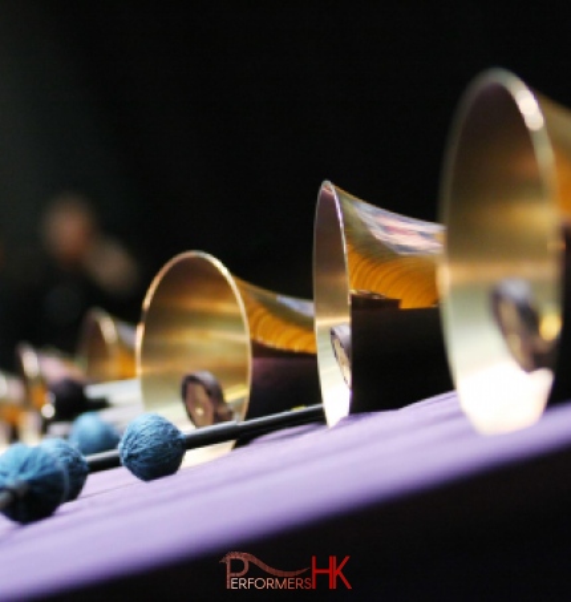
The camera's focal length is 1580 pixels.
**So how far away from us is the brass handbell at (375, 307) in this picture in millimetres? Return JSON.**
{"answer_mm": 813}

